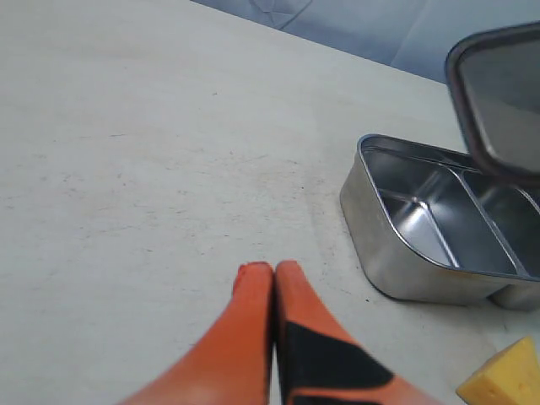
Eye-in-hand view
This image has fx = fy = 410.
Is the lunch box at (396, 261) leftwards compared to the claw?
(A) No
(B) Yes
A
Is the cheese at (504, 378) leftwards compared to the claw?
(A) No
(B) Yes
A
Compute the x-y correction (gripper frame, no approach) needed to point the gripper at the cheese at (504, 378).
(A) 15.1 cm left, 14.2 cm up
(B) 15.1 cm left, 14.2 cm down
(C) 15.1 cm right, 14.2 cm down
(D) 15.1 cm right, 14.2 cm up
C
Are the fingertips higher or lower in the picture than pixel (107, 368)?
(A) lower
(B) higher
B
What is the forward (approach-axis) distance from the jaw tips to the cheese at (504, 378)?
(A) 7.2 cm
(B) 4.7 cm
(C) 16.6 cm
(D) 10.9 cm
D
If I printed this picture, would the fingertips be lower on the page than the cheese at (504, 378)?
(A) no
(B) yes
A
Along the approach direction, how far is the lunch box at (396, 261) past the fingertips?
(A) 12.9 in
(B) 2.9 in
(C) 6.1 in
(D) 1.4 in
C
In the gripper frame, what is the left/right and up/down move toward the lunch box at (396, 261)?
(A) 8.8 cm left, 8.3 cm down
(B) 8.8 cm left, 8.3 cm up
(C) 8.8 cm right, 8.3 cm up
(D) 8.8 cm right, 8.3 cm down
D
